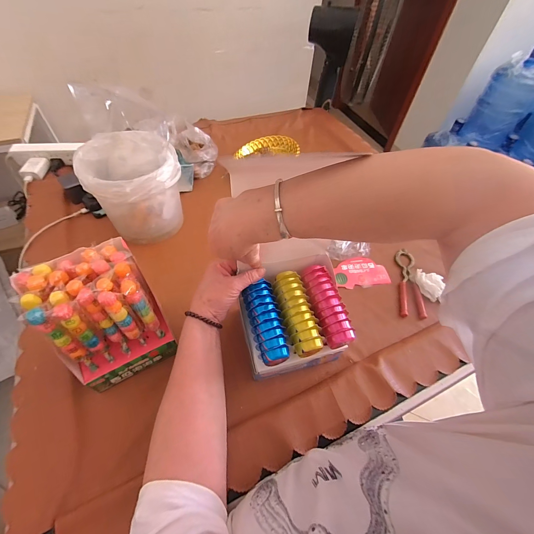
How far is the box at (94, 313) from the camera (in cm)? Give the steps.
Edges: (61, 256), (124, 380)
Real span ≈ 19.6 cm
Apparent span = √((124 − 61)² + (380 − 256)²) = 139 px
Focal length ≈ 270 px
Distance from the camera = focal length × real span / apparent span = 270 × 19.6 / 139 = 38.1 cm
